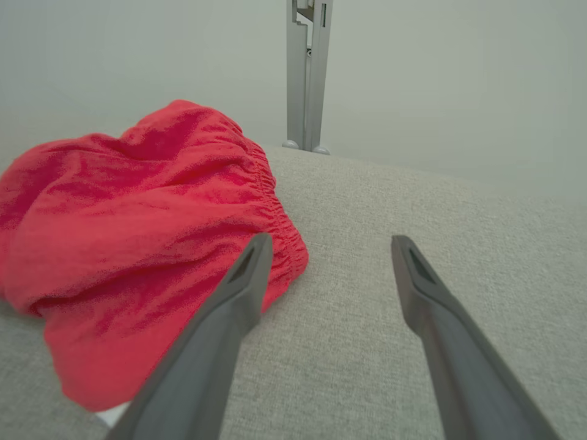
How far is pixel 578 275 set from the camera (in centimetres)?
21.7

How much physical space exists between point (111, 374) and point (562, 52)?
27.48 inches

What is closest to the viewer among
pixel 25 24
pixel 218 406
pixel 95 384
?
pixel 218 406

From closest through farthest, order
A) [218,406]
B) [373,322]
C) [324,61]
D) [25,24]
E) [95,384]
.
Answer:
1. [218,406]
2. [95,384]
3. [373,322]
4. [324,61]
5. [25,24]

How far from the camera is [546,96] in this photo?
48.6 centimetres

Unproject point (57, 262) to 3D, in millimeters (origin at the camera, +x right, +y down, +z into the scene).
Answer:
(-105, 19, 142)

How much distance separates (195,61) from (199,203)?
574 millimetres

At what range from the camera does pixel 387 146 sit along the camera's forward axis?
2.051 feet

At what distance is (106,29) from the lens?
63.4cm

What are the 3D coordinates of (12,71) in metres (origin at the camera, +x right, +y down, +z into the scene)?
(-0.684, -0.363, 0.757)

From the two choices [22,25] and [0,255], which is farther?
[22,25]

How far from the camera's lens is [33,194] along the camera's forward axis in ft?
0.548

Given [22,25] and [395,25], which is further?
[22,25]

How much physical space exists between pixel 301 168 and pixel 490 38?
423 mm

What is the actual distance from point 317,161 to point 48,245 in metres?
0.262

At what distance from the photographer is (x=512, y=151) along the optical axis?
557 mm

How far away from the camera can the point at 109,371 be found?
0.142m

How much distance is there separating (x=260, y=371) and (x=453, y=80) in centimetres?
57.6

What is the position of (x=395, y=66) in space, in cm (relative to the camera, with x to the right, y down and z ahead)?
(18.6, -28.0, 53.2)

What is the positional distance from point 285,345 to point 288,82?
21.87 inches

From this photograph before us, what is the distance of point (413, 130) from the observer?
1.938 feet

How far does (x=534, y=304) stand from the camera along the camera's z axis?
194mm

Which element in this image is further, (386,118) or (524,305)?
(386,118)
